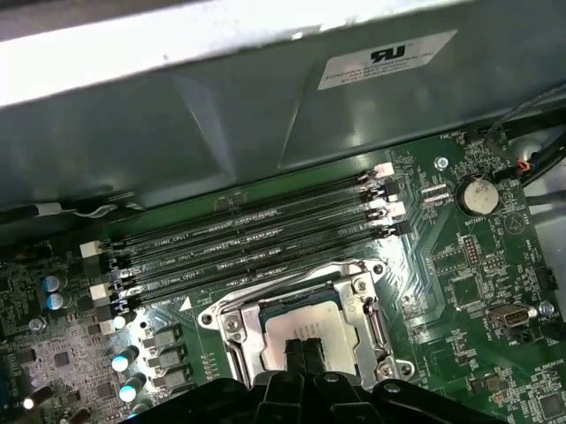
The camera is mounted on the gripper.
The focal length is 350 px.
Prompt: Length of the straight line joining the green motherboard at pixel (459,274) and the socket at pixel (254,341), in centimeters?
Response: 11.9 centimeters.

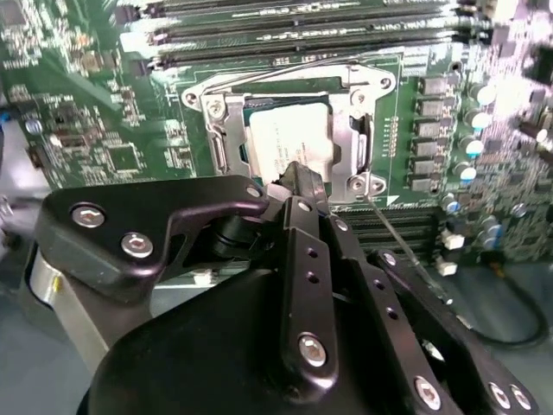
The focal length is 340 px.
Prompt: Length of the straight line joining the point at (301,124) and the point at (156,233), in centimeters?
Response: 10.7 centimeters.

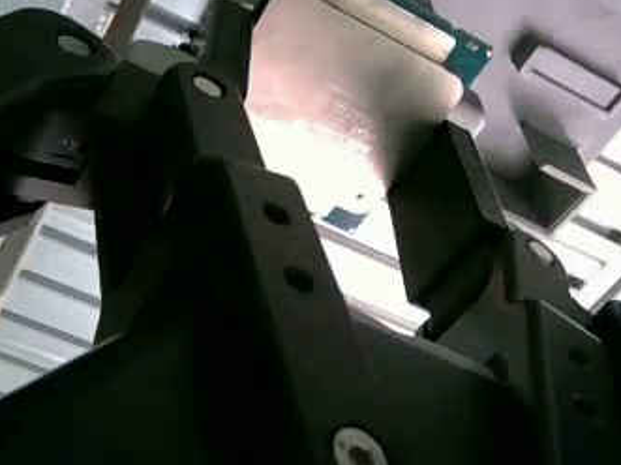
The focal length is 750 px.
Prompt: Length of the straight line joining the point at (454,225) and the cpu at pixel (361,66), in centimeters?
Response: 3.6 centimeters.

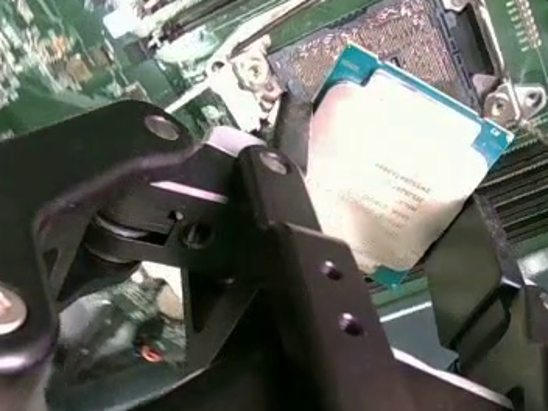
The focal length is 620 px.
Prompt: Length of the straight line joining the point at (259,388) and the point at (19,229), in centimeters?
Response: 3.5 centimeters.

